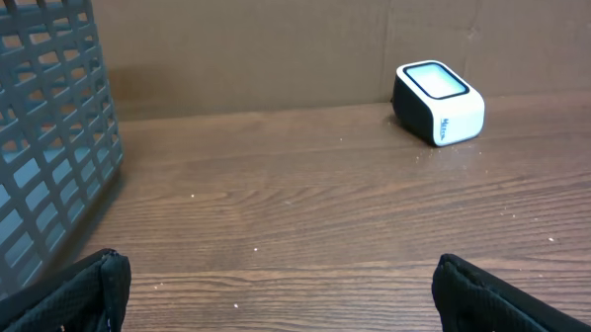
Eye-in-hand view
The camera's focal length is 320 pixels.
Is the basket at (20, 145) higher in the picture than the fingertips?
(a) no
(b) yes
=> b
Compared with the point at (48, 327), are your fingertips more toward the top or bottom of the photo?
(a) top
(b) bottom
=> a
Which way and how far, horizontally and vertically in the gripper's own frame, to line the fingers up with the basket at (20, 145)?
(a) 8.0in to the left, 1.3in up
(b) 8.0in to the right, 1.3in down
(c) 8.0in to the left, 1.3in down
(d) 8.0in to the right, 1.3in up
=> c
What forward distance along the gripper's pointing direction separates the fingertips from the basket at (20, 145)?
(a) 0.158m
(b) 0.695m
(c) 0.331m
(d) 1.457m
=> a
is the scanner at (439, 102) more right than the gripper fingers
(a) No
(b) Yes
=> b
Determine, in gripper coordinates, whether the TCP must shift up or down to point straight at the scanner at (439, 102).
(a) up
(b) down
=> b
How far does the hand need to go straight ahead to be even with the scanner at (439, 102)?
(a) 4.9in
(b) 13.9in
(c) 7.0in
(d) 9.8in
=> b
